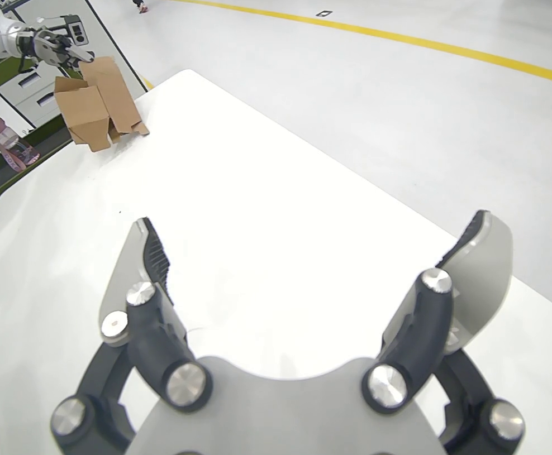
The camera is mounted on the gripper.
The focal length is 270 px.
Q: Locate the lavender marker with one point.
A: No lavender marker in view, so I can't say.
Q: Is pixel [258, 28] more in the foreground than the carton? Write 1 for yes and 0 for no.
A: 0
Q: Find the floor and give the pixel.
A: [453, 52]
